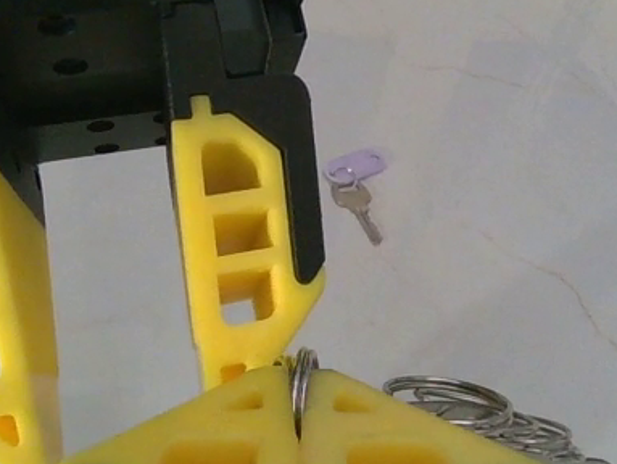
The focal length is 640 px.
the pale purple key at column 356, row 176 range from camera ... 41.6 cm
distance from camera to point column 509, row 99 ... 51.5 cm
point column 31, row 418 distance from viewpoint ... 11.0 cm
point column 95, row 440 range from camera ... 27.5 cm
